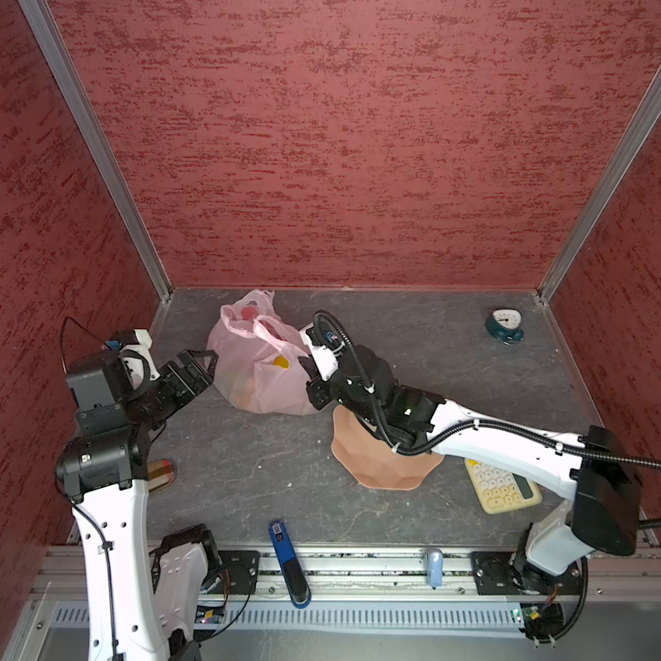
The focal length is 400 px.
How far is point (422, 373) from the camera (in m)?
1.06
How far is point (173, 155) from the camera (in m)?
0.94
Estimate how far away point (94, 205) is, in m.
0.92
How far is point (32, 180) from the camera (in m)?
0.73
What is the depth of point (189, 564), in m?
0.60
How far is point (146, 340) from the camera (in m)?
0.62
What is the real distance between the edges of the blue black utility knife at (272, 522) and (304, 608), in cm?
15.6
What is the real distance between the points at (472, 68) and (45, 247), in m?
0.90
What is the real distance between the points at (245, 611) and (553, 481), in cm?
58.8
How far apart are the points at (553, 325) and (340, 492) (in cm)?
83.6
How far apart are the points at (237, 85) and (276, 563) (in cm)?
95.3
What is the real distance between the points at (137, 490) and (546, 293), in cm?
123.7
